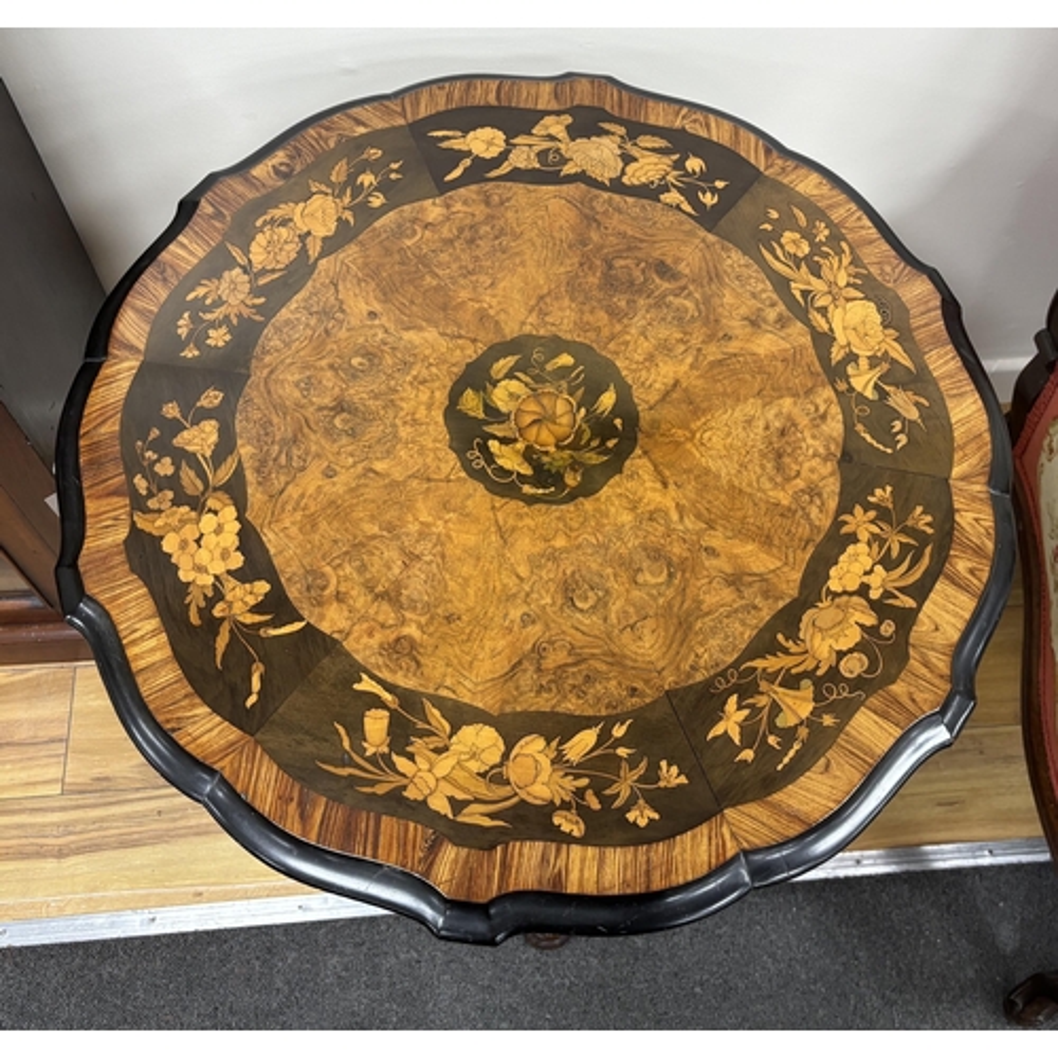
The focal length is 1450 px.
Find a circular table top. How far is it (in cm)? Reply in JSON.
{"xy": [534, 508], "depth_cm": 136.8}
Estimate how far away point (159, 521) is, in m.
1.316
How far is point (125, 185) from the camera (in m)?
1.779
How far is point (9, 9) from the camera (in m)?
1.519
